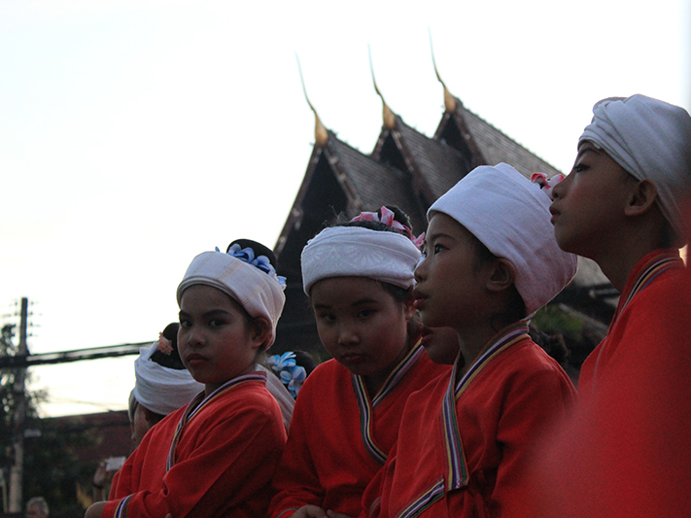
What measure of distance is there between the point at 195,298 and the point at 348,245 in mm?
746

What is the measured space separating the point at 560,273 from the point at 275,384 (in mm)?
1801

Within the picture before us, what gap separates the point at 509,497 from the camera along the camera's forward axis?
5.92 feet

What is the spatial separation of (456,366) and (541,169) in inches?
568

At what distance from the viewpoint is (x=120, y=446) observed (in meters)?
34.0

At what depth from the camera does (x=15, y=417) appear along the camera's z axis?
18.5 metres

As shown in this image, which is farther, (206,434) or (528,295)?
(206,434)

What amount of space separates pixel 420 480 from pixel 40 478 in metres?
27.6

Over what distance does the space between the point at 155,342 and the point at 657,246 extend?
294 cm

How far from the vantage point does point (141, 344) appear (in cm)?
1215

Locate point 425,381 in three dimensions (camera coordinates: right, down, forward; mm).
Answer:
(266, 409, 2700)

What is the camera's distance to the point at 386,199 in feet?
37.2

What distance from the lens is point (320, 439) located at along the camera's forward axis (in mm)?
2692

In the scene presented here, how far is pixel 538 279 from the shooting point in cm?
221

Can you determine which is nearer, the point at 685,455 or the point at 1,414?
the point at 685,455

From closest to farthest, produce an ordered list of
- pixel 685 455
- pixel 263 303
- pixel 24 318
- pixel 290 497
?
pixel 685 455
pixel 290 497
pixel 263 303
pixel 24 318

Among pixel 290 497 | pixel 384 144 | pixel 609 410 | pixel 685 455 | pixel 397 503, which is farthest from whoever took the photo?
pixel 384 144

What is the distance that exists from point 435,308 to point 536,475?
25.2 inches

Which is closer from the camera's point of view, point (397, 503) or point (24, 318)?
point (397, 503)

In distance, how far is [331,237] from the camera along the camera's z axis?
2835mm

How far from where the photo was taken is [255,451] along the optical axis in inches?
112

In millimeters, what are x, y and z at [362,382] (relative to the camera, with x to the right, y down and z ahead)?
(59, 416, 2730)

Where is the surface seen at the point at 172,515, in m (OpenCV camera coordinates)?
(-0.57, 0.85, 2.70)
